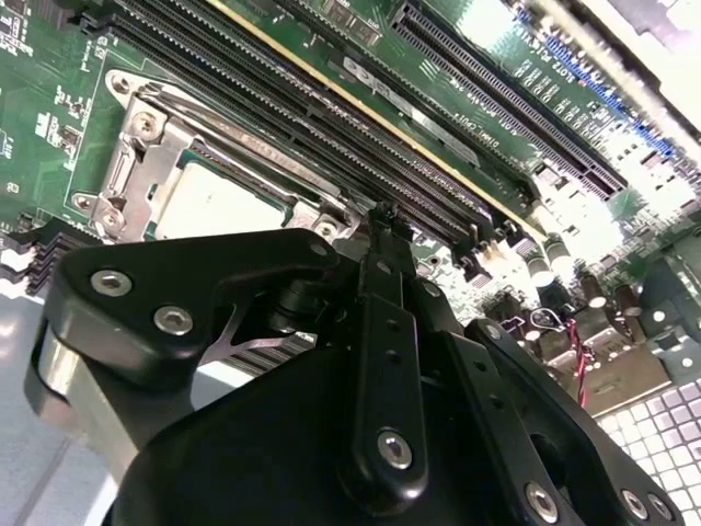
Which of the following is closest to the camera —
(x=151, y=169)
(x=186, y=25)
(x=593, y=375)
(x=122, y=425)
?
(x=122, y=425)

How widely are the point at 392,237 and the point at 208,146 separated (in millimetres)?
68

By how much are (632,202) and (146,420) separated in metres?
0.161

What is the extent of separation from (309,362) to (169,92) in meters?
0.102

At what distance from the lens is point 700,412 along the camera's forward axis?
5.75 inches

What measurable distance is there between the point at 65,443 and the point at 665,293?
0.243 metres

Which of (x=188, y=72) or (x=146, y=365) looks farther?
(x=188, y=72)

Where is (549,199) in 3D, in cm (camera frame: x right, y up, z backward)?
(7.0, 2.1, -15.1)

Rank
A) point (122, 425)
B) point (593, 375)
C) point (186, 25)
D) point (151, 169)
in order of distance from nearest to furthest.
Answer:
point (122, 425) → point (186, 25) → point (151, 169) → point (593, 375)

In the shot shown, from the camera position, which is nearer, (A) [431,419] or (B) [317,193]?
(A) [431,419]

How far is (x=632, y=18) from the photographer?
5.4 cm

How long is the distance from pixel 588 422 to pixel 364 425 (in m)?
0.059

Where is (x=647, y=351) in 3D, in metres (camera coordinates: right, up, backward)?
(0.116, -0.035, -0.167)

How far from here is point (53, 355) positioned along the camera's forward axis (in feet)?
0.237

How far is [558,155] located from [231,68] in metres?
0.101

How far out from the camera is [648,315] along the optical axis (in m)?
0.171

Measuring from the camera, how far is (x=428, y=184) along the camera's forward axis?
147 mm

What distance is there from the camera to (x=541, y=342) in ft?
0.632

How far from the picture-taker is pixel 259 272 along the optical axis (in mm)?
94

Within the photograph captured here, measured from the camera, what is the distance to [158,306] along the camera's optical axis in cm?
7.3

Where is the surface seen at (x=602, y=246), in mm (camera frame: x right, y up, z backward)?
(96, 6, -163)

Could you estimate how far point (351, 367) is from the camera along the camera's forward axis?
0.264 ft
